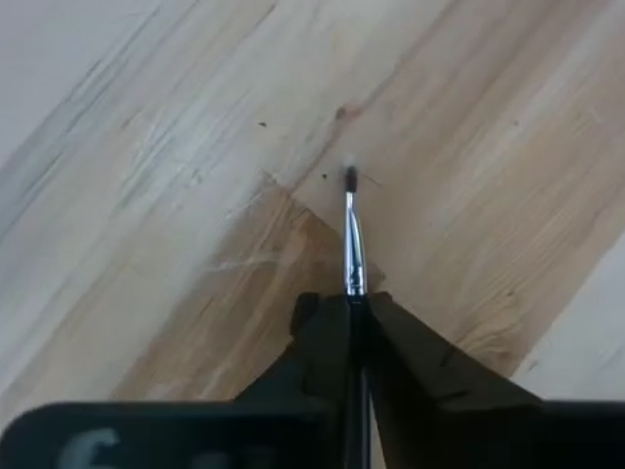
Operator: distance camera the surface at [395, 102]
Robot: About 86 millimetres.
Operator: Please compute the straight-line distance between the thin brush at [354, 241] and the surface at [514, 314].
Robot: Straight line: 39 millimetres.
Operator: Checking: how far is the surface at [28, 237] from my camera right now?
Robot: That's 85 millimetres.
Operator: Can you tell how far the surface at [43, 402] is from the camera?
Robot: Looks like 88 millimetres.
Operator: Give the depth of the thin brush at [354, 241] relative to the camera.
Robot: About 88 millimetres.
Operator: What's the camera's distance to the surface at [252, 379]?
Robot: Close to 89 millimetres.
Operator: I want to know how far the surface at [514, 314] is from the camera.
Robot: Estimated at 91 millimetres.
